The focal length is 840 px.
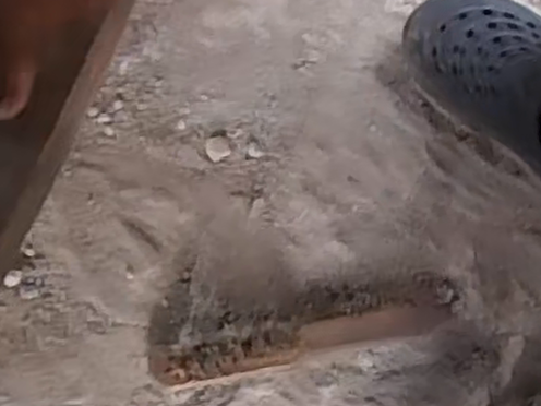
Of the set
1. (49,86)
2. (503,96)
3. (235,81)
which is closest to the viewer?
(49,86)

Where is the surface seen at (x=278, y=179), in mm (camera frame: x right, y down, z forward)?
(8, -21, 719)

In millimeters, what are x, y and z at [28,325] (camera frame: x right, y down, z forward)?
(-190, 96, 692)

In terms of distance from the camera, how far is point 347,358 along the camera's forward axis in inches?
27.10

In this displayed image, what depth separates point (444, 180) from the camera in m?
0.725

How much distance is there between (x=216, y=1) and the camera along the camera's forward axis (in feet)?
2.458

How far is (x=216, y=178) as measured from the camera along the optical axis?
0.725 metres

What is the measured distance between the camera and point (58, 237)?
0.708 meters

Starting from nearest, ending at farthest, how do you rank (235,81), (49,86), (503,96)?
(49,86) < (503,96) < (235,81)

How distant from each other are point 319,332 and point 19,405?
0.237 meters

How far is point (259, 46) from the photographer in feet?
2.454

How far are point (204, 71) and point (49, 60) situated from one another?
281 millimetres

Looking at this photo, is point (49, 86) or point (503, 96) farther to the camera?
point (503, 96)

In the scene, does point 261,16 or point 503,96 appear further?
point 261,16

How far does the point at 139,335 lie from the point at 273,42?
0.277m

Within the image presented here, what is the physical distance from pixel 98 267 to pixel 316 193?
7.38 inches

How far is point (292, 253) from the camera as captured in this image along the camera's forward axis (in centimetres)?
70.7

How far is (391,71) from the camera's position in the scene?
2.451ft

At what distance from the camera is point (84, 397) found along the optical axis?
0.679 meters

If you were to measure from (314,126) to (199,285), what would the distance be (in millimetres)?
168

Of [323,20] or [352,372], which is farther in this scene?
[323,20]

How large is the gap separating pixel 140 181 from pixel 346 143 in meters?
0.178

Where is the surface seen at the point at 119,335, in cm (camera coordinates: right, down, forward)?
(-11.8, 10.3, 68.7)
